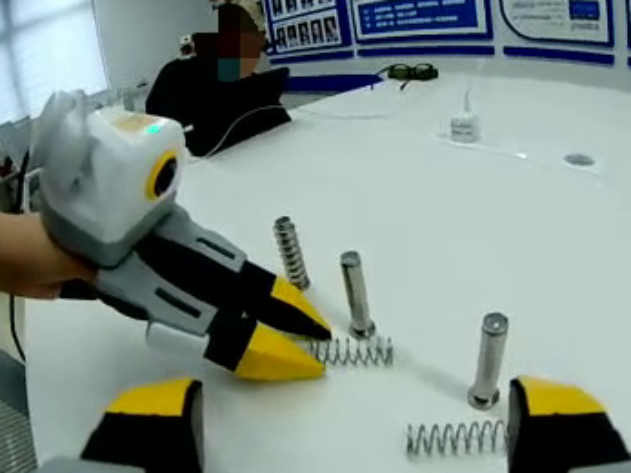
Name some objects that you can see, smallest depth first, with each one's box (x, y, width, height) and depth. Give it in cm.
- metal spring: [406, 420, 101, 37]; 15.4 cm
- silver metal pin: [467, 311, 40, 98]; 16.7 cm
- metal spring: [307, 338, 88, 28]; 22.2 cm
- silver metal pin: [340, 251, 36, 89]; 22.8 cm
- metal spring: [273, 216, 38, 75]; 26.3 cm
- black glasses: [380, 64, 58, 25]; 109.0 cm

